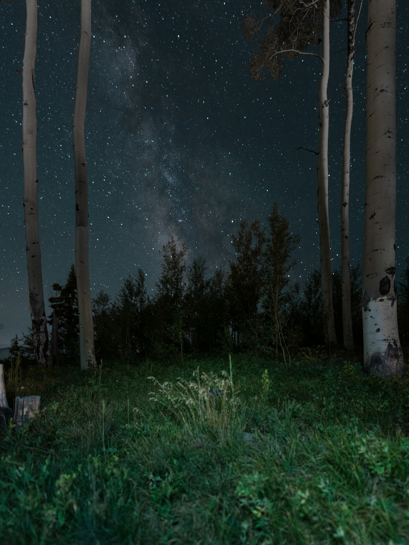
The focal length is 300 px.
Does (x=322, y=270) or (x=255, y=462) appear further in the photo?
(x=322, y=270)

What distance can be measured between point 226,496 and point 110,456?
3.70ft

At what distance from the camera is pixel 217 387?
139 inches

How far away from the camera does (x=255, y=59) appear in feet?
39.0

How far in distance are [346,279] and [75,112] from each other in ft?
38.4

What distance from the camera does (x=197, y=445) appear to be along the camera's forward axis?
2.56 meters

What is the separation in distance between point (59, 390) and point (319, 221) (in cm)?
1175

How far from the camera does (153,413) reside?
3.65 m

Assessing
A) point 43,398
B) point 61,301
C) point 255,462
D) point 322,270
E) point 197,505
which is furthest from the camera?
point 61,301

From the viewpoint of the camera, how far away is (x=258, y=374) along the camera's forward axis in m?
6.96

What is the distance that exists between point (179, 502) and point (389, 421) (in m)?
2.27

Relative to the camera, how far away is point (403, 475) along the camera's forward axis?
1879 mm

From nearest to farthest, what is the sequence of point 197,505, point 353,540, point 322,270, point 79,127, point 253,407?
point 353,540, point 197,505, point 253,407, point 79,127, point 322,270

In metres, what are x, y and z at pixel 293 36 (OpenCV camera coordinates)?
(3.65, -9.73, 12.43)

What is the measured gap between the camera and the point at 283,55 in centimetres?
1261

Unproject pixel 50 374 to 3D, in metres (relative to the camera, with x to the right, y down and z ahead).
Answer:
(-4.22, 2.77, 8.23)

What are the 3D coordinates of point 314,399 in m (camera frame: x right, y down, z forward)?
(1.45, 1.68, 3.99)

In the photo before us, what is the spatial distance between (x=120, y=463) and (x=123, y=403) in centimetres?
182

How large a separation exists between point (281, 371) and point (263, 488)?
516 cm

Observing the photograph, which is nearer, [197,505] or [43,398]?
[197,505]

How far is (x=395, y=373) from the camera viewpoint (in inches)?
198

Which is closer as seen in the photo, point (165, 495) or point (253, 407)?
point (165, 495)

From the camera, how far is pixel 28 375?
311 inches
